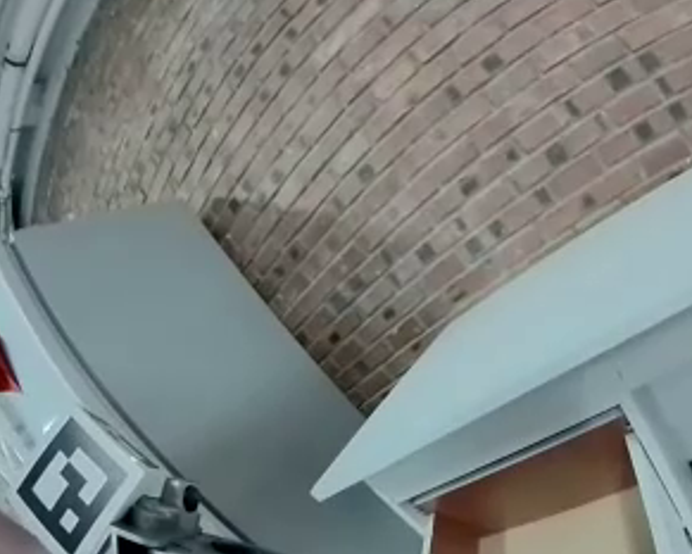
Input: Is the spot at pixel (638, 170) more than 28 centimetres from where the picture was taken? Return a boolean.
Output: True
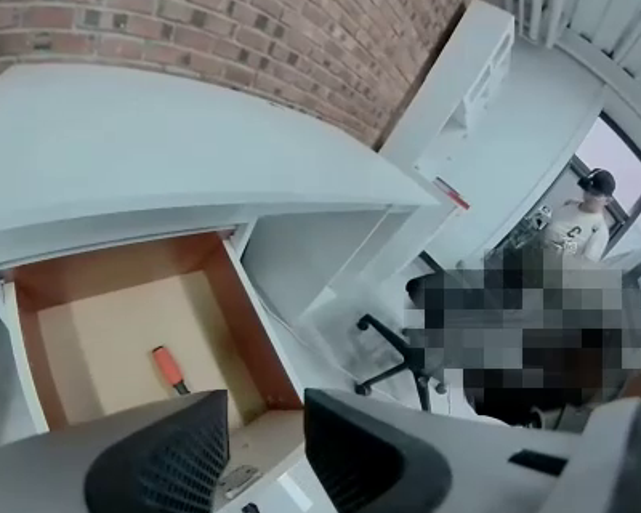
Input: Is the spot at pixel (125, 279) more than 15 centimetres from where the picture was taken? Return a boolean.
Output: True
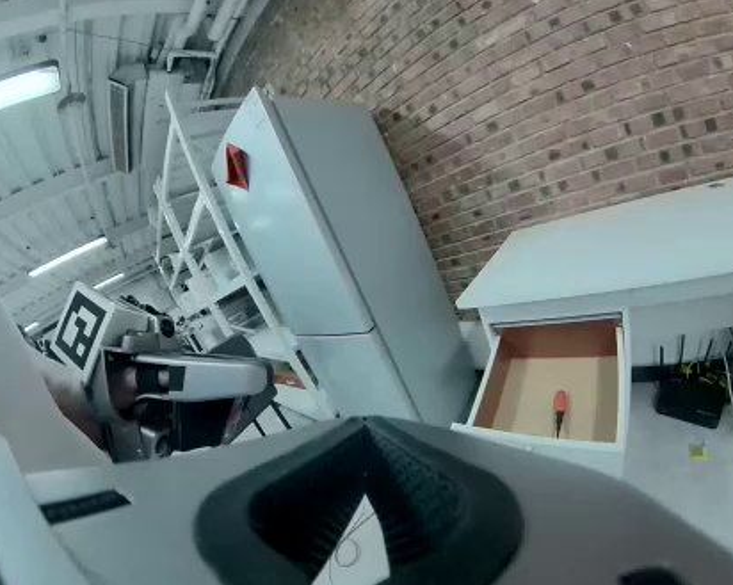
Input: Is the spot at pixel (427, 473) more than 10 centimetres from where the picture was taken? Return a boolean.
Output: False
